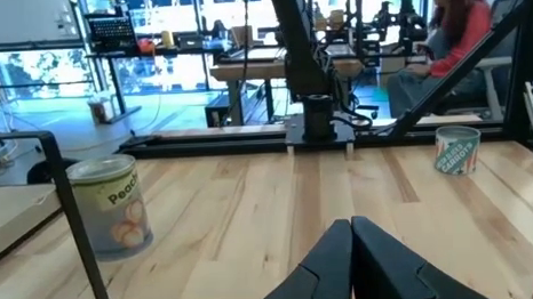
<question>Is the silver-topped can located at x=105, y=180 sitting left or right of the teal-and-orange can located at x=455, y=137 in the photo?</question>
<answer>Left.</answer>
<question>Looking at this image, is the teal-and-orange can located at x=455, y=137 too wide for a gripper whose fingers open to 12 cm? Reply YES or NO.</question>
<answer>NO.</answer>
<question>Benchmarked against the teal-and-orange can located at x=455, y=137, is the silver-topped can located at x=105, y=180 farther or closer from the viewer's standpoint?</question>
<answer>Closer.</answer>
